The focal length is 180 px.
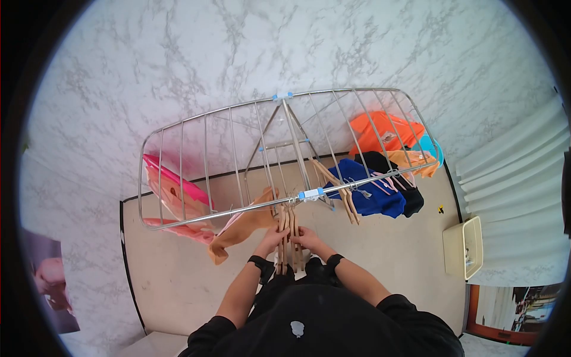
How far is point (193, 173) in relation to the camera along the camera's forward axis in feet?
4.071

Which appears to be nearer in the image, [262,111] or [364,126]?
[262,111]

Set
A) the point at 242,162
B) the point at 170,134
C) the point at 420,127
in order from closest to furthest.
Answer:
the point at 170,134, the point at 420,127, the point at 242,162

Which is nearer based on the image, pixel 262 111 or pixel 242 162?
pixel 262 111

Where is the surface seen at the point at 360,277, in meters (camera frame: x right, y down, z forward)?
(0.158, 0.217, 0.411)

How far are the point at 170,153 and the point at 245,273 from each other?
94.9 cm

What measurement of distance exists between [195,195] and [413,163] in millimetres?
1272

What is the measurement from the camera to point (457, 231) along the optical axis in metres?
1.296

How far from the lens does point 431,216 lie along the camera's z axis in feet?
5.517

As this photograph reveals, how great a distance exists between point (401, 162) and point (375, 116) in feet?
1.038

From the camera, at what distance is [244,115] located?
33.24 inches

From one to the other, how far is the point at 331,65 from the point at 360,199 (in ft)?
2.599

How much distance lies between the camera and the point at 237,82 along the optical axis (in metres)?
0.619

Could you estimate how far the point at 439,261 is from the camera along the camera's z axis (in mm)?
1447

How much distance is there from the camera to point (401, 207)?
0.851 m

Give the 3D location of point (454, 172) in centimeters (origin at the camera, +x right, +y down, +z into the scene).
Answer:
(187.8, -24.2, 159.1)

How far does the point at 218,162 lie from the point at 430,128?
6.662 ft

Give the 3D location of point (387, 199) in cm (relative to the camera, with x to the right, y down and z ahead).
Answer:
(47.3, 3.8, 89.2)

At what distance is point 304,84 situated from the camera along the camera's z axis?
0.720 metres

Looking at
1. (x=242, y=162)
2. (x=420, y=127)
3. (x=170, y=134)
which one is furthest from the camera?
(x=242, y=162)

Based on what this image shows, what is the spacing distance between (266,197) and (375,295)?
582 millimetres

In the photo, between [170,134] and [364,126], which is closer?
[170,134]

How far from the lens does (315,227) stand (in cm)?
146.6
